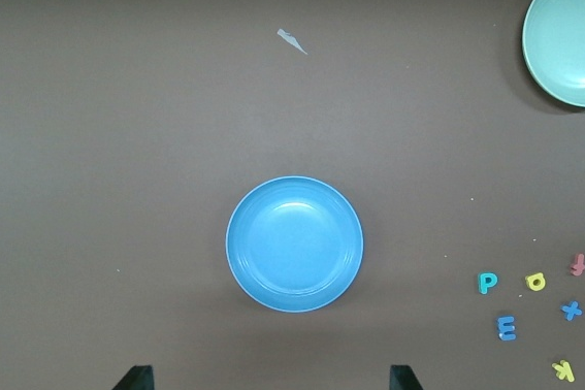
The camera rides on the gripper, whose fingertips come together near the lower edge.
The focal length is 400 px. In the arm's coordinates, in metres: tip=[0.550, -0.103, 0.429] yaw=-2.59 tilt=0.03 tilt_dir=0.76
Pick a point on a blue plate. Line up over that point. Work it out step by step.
Blue plate: at (293, 233)
Where the gripper would land: (299, 238)
Offset right in the picture ≈ -0.008 m
Offset up in the picture ≈ 0.007 m
Picture right, in the arm's axes = (cos(yaw), sin(yaw)) = (cos(-2.59), sin(-2.59)) = (-0.852, -0.524)
Picture up, in the arm's axes = (-sin(yaw), cos(yaw)) = (0.524, -0.852)
Move = offset right · picture right + offset up · picture up = -0.008 · (-0.852, -0.524) + 0.007 · (0.524, -0.852) = (0.010, -0.002) m
New position = tip + move = (0.550, -0.103) + (0.010, -0.002) = (0.560, -0.105) m
Length of the move = √(0.010² + (-0.002)²) = 0.010 m
Already lined up (within 0.02 m)? 0.010 < 0.02, so yes
